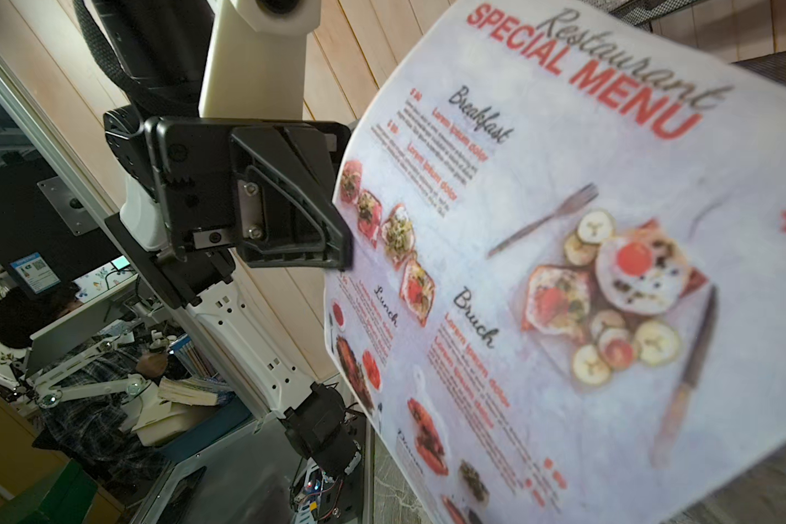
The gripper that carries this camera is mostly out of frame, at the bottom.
The DIM SUM INN menu near (654, 253) closer than 20 cm to the fingertips?

Yep

